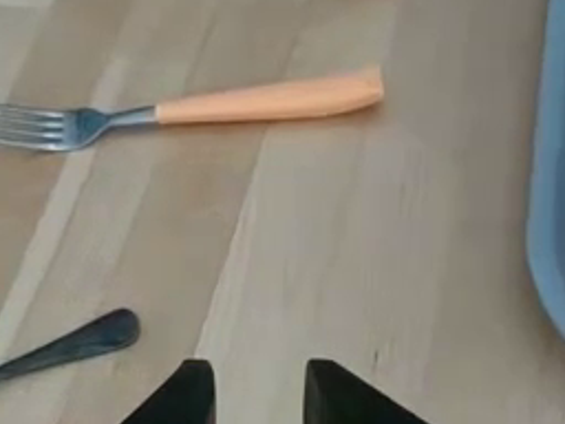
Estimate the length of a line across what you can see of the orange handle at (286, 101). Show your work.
Real size ≈ 11.0 cm
Edge pixels: (160, 122), (382, 86)
Size in the image = √((382 − 160)² + (122 − 86)²) = 225 px
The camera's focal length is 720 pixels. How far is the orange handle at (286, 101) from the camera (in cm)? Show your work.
Depth = focal length × real size ÷ size in the image = 720 × 11.0 ÷ 225 = 35.2 cm
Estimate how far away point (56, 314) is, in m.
0.333
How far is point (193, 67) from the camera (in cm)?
38.2
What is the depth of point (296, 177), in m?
0.344
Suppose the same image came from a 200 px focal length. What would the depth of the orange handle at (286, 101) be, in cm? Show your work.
Depth = focal length × real size ÷ size in the image = 200 × 11.0 ÷ 225 = 9.8 cm
